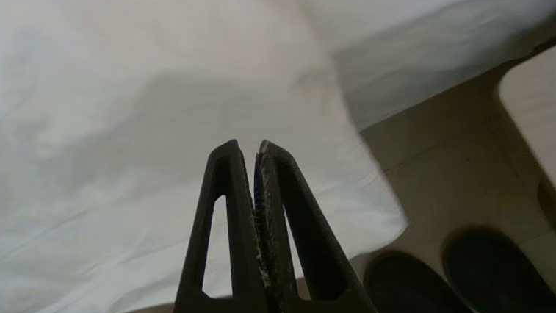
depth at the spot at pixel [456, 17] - 375 millimeters.
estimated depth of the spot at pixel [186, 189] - 307 millimeters.
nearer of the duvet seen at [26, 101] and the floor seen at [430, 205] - The duvet.
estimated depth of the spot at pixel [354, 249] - 320 millimeters.
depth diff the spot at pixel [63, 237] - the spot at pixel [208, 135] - 55 millimeters.
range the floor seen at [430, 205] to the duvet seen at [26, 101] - 750 millimeters.
